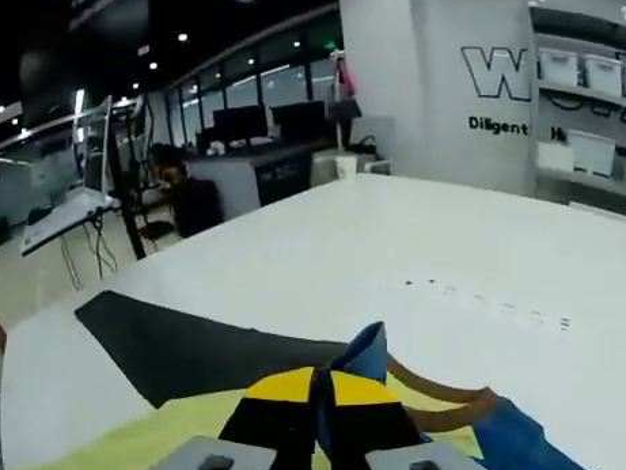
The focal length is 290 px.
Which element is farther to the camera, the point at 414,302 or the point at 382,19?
the point at 382,19

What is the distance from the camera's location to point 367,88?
7.596 ft

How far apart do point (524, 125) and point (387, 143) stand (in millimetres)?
1200

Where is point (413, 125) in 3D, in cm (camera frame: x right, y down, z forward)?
(83.8, -91.8, 218.4)

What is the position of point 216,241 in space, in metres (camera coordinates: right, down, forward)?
(-0.203, 0.013, 0.585)

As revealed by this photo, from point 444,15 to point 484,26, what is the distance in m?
0.364

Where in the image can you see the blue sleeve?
(531, 463)

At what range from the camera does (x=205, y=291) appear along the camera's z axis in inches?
16.15

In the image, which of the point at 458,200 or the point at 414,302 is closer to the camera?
the point at 414,302

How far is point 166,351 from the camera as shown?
290mm

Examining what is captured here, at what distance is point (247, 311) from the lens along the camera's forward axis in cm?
35.7

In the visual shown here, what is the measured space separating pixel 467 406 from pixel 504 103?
8.116 ft

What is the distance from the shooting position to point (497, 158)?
1995 millimetres

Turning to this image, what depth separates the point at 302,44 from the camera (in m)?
3.319

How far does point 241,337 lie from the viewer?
0.309 metres

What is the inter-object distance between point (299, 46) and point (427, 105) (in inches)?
86.99

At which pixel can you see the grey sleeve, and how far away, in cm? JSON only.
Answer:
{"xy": [192, 348], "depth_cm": 29.4}

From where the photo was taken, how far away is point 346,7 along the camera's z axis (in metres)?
2.087

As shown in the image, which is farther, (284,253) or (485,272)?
(284,253)
